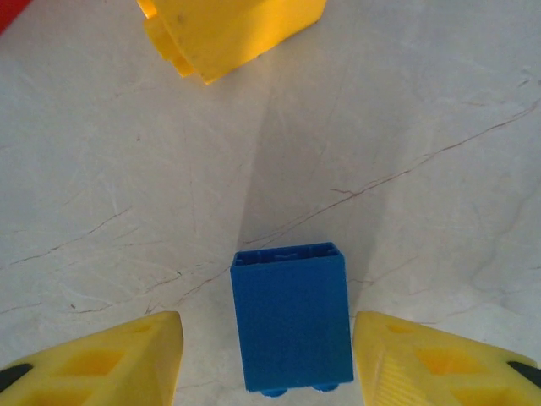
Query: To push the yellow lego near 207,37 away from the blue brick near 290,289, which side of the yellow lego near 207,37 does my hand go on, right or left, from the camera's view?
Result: right
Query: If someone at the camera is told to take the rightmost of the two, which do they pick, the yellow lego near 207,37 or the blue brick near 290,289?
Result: the blue brick
